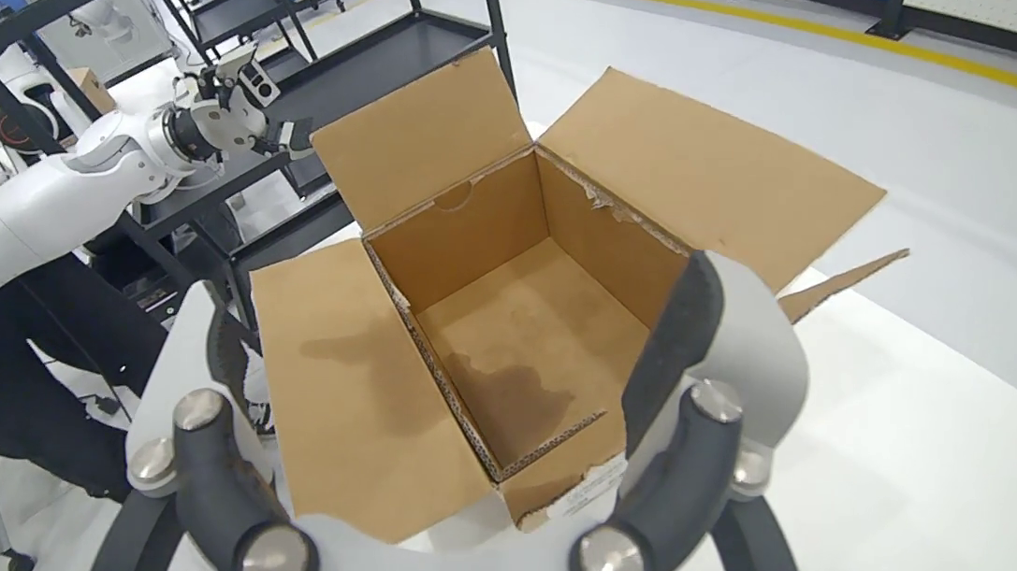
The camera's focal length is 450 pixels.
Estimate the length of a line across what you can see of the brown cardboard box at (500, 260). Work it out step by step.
True span: about 46.7 cm
Opposite edges: (285, 470), (673, 92)
Span in pixels = sqrt((673 - 285)^2 + (470 - 92)^2) = 542 px
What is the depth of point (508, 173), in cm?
54.3
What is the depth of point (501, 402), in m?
0.478
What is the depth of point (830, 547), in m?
0.328
